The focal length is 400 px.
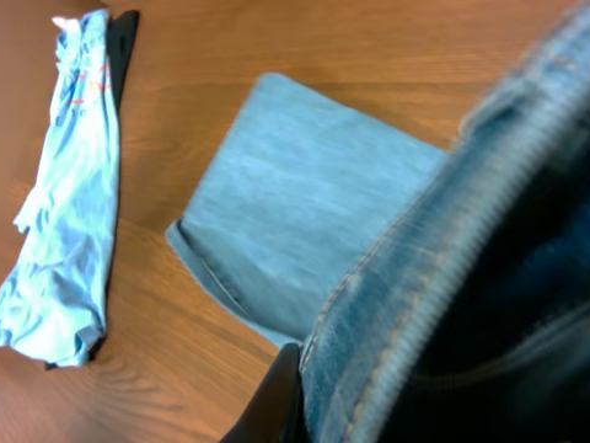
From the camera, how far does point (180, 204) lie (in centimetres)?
51.2

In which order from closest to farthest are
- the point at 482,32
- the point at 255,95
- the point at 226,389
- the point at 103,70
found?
1. the point at 482,32
2. the point at 226,389
3. the point at 255,95
4. the point at 103,70

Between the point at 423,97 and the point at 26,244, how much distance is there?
62.0 centimetres

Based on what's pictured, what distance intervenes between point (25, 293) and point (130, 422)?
262 millimetres

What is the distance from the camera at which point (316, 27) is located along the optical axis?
18.05 inches

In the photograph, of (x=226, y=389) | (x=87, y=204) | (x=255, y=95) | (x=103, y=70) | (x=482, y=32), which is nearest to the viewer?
(x=482, y=32)

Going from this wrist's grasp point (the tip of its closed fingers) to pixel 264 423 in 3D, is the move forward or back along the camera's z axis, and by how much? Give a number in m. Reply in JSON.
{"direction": "back", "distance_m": 0.036}

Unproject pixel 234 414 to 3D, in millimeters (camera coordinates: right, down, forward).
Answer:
(-58, 186, 389)

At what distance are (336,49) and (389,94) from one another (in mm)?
95

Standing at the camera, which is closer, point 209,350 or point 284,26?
point 209,350

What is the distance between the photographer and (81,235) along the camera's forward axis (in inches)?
23.42

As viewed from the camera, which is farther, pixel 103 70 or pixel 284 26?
pixel 103 70

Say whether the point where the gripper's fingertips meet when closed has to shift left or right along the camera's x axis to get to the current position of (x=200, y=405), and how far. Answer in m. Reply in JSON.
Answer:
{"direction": "left", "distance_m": 0.101}

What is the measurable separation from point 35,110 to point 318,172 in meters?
0.749

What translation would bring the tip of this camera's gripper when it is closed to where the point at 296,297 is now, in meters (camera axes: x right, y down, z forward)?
(-0.002, 0.035, 0.273)

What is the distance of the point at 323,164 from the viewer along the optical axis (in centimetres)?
39.4

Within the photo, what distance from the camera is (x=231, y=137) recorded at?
1.557ft

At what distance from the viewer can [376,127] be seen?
0.375m

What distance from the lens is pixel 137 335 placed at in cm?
49.6

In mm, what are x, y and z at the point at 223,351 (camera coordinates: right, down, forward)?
(-74, 134, 416)

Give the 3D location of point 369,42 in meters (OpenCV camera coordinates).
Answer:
(0.078, -0.187, 0.411)

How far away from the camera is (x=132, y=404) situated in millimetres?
470

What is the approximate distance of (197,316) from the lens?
447mm

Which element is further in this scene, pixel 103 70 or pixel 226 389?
pixel 103 70

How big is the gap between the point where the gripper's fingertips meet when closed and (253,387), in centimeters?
31.7

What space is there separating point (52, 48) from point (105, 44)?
217 mm

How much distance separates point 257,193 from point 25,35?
2.326ft
